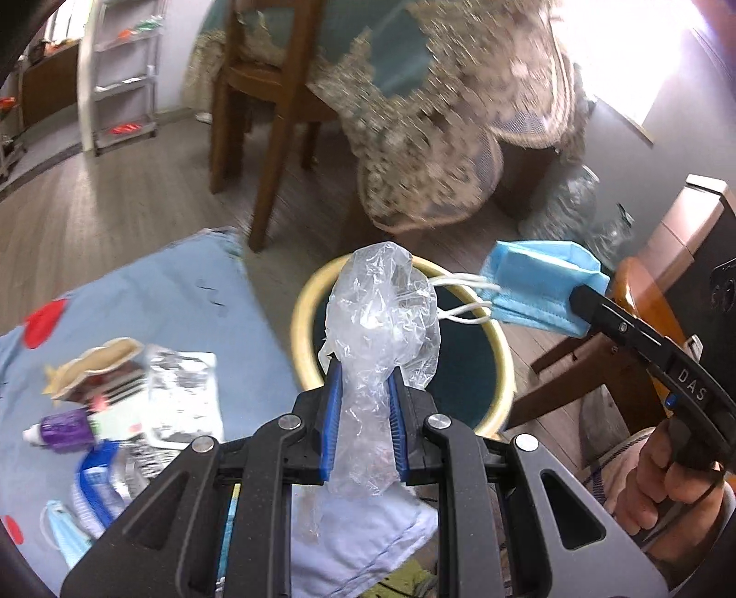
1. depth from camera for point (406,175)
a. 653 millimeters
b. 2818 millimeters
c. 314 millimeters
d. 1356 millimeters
c. 314 millimeters
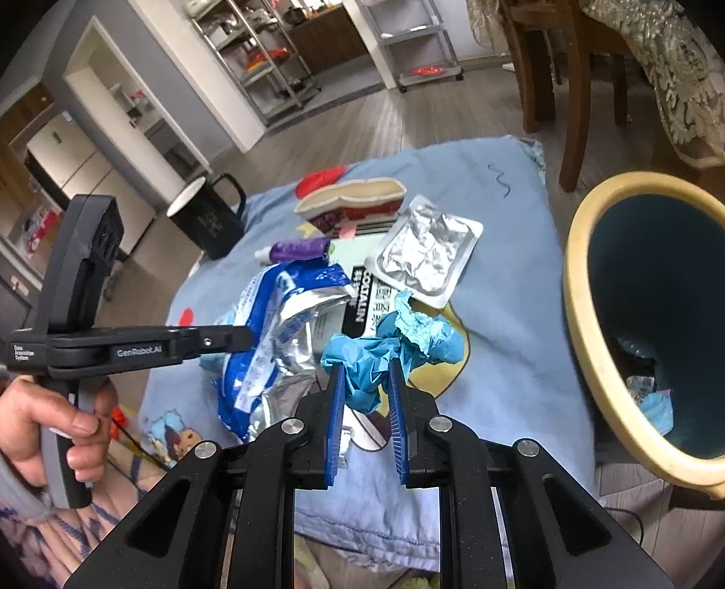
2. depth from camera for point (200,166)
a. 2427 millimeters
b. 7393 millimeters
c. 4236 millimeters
a. 2427 millimeters
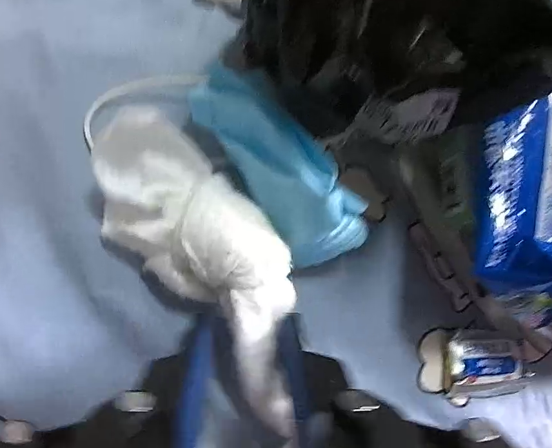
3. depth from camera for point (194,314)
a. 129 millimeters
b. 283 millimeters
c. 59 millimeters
a. 129 millimeters
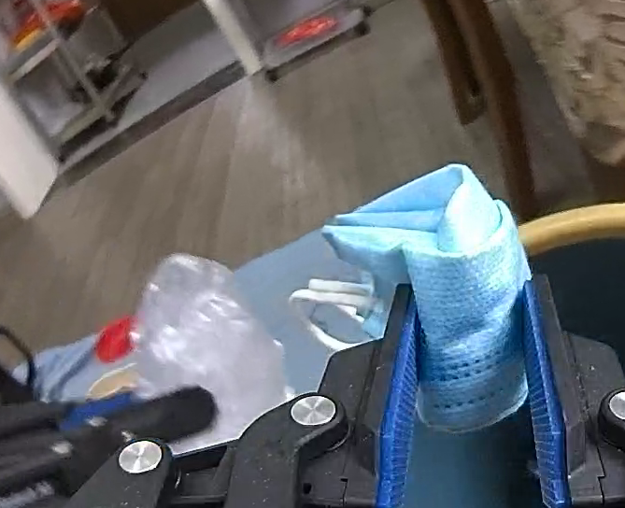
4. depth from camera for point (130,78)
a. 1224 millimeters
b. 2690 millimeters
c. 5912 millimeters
b. 2690 millimeters
